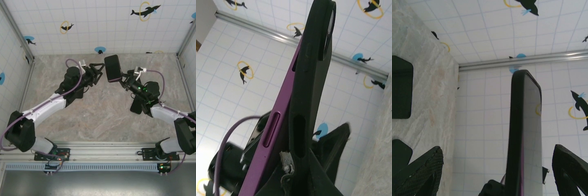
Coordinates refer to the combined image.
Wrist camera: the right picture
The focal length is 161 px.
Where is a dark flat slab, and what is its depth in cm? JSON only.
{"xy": [398, 87], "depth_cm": 38.6}
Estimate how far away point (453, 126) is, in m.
0.680
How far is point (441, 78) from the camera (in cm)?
61.3
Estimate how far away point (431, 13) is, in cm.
51.1
